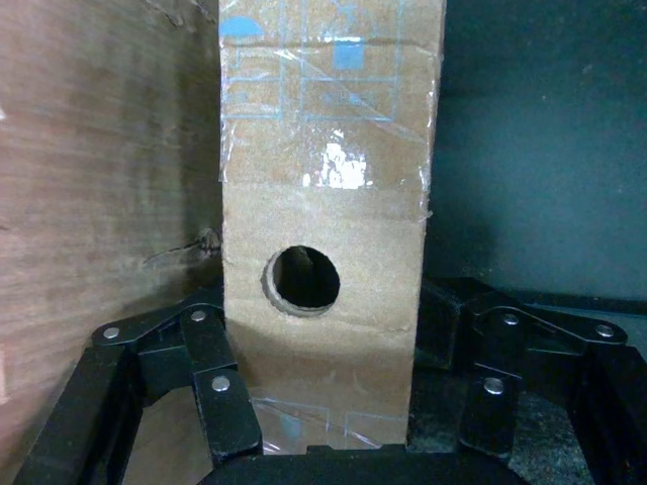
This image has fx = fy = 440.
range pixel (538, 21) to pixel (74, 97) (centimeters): 16.0
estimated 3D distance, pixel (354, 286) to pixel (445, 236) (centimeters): 8.5
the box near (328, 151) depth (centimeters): 10.8
